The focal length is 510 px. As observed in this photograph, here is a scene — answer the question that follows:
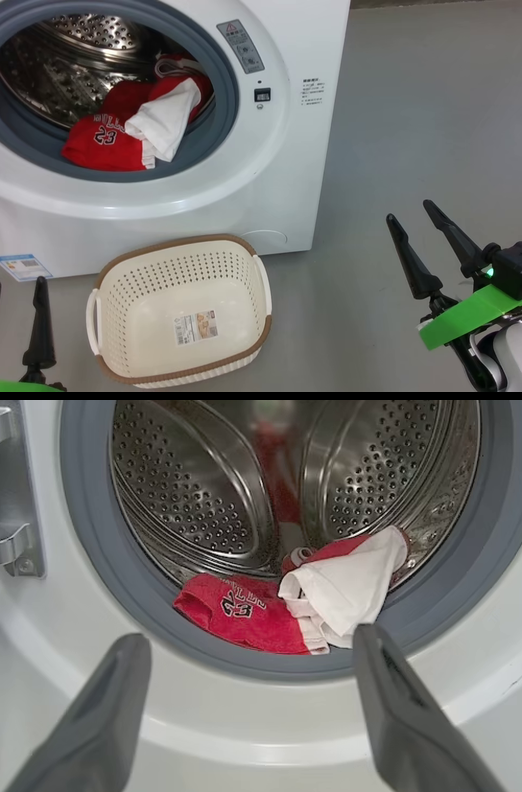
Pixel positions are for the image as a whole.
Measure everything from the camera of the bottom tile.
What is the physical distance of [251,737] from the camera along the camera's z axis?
43.8cm

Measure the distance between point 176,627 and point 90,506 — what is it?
0.11m

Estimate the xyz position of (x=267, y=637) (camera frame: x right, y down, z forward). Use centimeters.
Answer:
(0.4, 3.3, 42.1)

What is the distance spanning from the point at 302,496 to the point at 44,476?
1.289 ft

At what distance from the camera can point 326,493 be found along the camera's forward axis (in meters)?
0.64

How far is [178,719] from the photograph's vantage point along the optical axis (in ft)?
1.39

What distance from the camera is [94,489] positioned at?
1.034 feet

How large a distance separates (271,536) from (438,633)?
0.32m

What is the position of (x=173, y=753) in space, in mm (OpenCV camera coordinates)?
(-70, 124, 420)

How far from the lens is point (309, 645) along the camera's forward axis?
1.373 ft

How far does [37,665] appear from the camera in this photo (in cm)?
36.8

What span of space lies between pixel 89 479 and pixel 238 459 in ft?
1.14

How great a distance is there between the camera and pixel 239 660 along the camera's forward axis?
39.9 cm

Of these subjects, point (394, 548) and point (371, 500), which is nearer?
point (394, 548)

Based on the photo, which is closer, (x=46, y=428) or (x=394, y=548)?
(x=46, y=428)

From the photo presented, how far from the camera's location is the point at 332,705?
0.43 m

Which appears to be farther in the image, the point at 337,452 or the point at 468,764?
the point at 337,452
